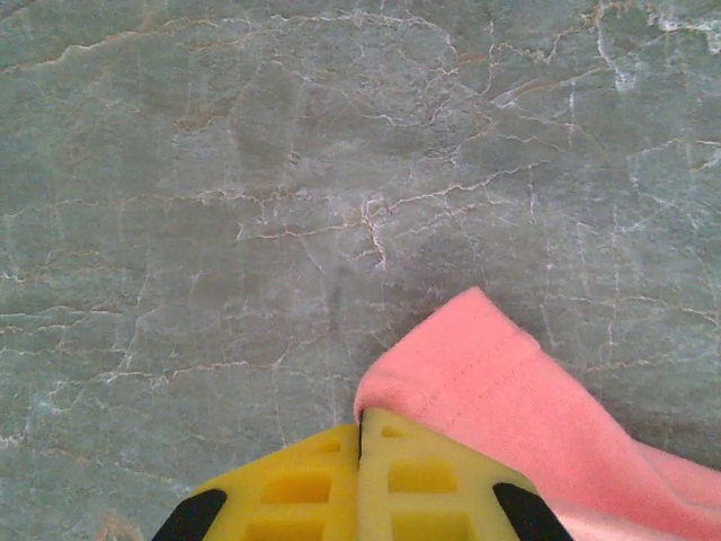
| farthest of pixel [185, 382] and the salmon-pink t-shirt at pixel [497, 396] | pixel [185, 382] |
| range to pixel [105, 428] (inches) | 6.2 |
| shallower of pixel [480, 123] and pixel [429, 520] | pixel [429, 520] |
| camera range to pixel [666, 435] (inches) | 4.9 |
